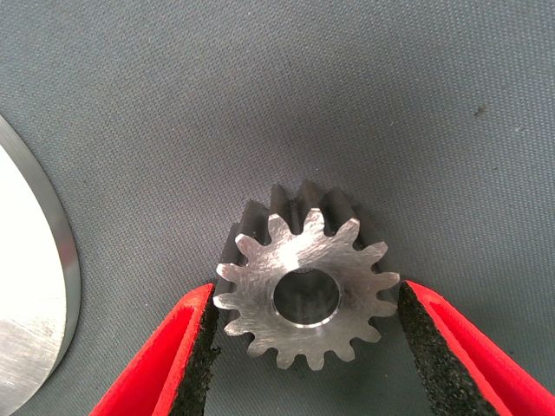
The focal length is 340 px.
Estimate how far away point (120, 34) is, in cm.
7.8
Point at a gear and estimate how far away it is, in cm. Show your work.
Position in the image: (307, 288)
Edges: (229, 335), (367, 230)
Size in the image = sqrt((367 - 229)^2 + (335 - 230)^2) = 173 px
Real size ≈ 4.3 cm
Depth = focal length * real size / size in the image = 340 * 4.3 / 173 = 8.5 cm
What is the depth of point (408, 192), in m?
0.091
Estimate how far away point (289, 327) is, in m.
0.082
